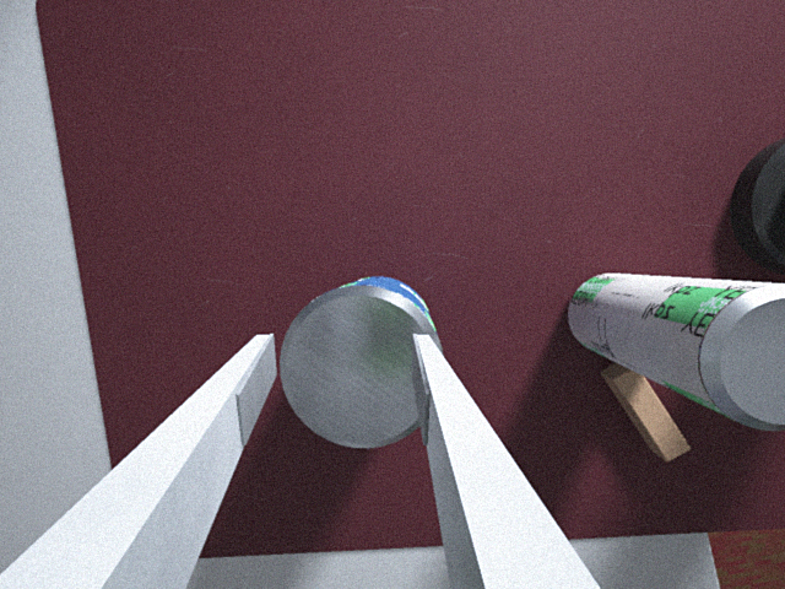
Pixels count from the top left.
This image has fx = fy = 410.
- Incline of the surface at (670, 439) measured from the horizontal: 0°
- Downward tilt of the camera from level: 85°
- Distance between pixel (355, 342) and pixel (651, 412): 20.6 cm
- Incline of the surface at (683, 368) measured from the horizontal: 90°
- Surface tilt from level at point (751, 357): 0°
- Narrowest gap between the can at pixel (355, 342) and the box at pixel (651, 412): 11.5 cm
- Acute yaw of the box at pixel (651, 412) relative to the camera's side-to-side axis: 56°
